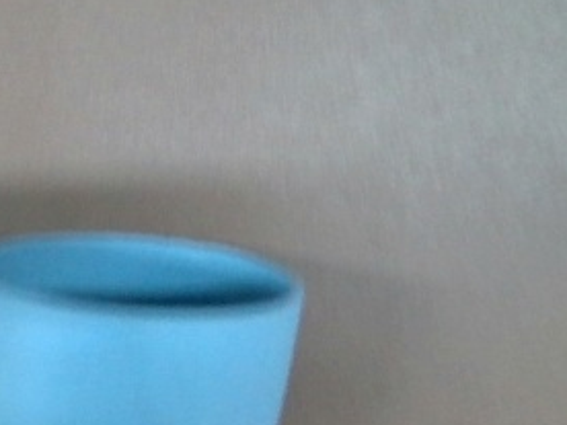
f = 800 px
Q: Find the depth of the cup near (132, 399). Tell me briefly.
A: It's roughly 15.2 cm from the lens.
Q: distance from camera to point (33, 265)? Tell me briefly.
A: 19.8 cm.
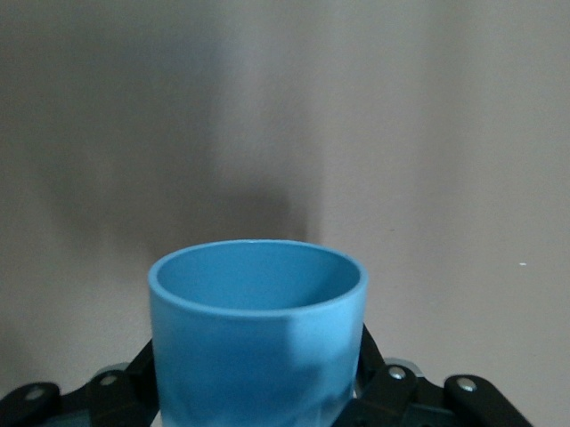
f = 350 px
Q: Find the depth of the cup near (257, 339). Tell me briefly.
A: It's roughly 9.4 cm from the lens.
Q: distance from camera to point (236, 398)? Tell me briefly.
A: 9.7 cm.
